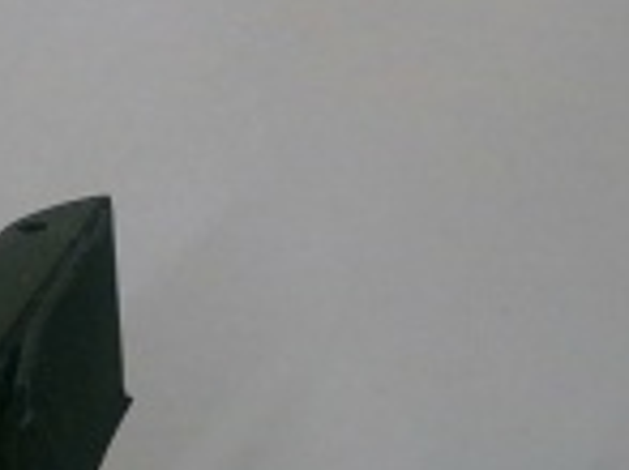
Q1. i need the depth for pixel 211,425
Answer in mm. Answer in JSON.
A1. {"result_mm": 179}

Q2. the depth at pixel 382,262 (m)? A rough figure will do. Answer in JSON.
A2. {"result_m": 0.21}

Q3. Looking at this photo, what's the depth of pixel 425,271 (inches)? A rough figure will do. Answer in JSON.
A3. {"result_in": 9}

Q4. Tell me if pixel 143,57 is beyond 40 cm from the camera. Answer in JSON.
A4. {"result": false}

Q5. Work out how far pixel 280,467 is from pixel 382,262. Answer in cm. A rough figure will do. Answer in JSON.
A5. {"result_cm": 6}

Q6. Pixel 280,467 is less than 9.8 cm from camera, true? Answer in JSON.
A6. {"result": false}

